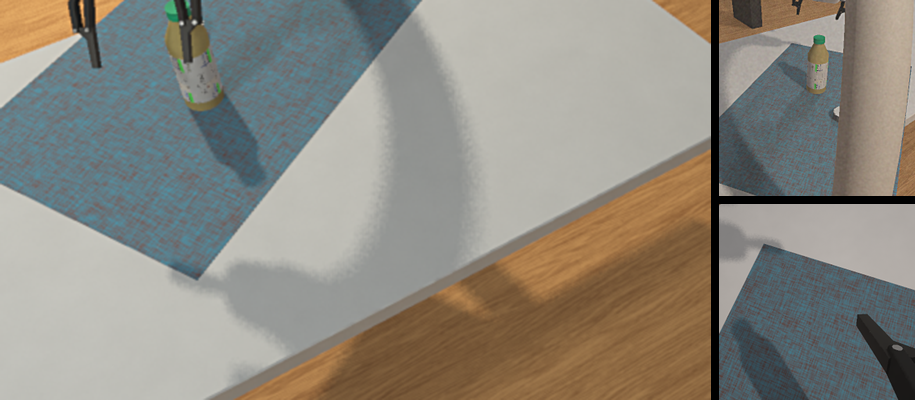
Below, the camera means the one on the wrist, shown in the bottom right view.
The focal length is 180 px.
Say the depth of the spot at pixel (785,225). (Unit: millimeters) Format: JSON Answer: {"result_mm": 342}
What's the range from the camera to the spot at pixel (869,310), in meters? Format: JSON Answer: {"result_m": 0.299}
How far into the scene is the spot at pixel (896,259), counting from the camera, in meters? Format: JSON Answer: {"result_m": 0.322}
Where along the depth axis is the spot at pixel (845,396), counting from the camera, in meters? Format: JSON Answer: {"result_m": 0.267}
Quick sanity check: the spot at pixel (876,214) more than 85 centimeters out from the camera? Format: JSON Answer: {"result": false}
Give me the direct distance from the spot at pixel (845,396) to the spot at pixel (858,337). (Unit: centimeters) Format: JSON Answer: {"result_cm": 8.7}
